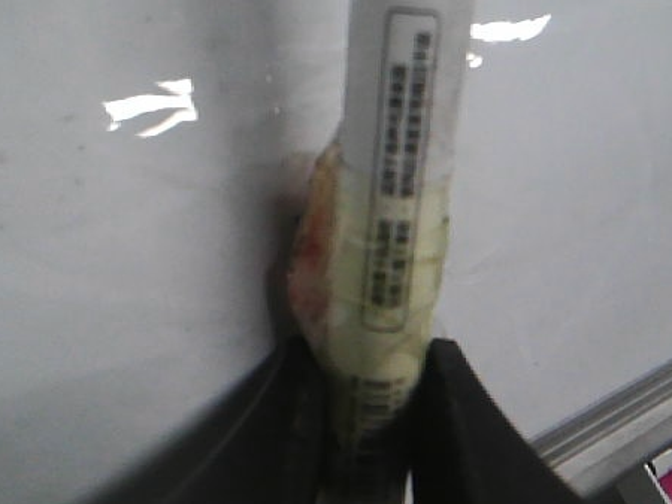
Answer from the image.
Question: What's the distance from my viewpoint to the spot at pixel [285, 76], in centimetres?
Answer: Around 10.6 centimeters.

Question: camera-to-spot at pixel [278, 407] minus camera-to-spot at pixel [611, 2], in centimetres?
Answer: Around -4.3 centimeters.

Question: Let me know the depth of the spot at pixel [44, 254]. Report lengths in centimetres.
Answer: Around 9.6 centimeters.

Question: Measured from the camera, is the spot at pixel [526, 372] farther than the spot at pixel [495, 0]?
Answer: Yes.

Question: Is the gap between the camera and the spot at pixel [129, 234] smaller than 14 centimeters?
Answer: Yes.

